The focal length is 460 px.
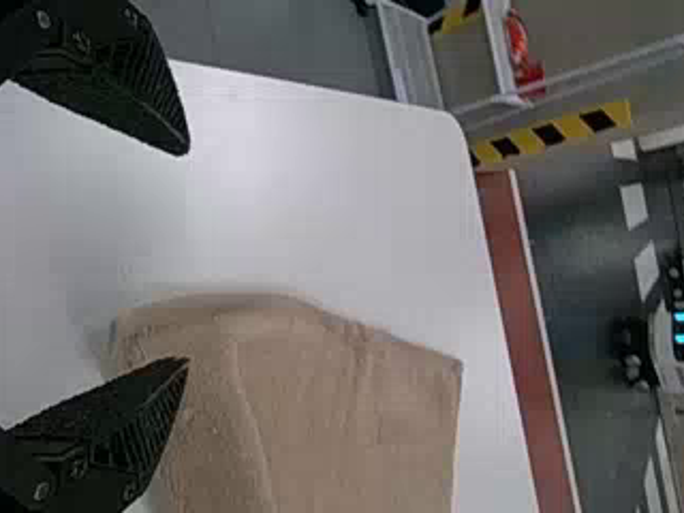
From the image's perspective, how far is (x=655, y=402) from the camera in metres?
5.21

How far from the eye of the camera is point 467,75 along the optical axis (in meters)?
2.03

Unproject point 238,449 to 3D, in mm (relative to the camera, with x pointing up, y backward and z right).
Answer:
(-100, -241, -53)

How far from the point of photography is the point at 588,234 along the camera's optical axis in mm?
4141

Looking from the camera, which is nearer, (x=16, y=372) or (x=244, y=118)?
(x=16, y=372)

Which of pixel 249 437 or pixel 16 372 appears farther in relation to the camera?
pixel 249 437

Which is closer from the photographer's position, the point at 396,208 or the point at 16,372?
the point at 16,372

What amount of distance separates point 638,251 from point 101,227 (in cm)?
700.1

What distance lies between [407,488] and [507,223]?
254.7cm

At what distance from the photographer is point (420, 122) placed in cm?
45.4

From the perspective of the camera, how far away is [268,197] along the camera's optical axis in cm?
30.0

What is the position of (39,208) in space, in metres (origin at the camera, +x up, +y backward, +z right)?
(0.021, -0.205, -0.130)

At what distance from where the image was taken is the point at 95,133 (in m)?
0.23

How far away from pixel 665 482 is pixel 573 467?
3.11 m

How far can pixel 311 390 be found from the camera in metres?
0.30

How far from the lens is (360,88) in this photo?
1.78m

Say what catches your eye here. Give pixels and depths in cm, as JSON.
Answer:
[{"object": "towel", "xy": [308, 415], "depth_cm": 29.7}]

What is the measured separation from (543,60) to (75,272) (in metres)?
2.03
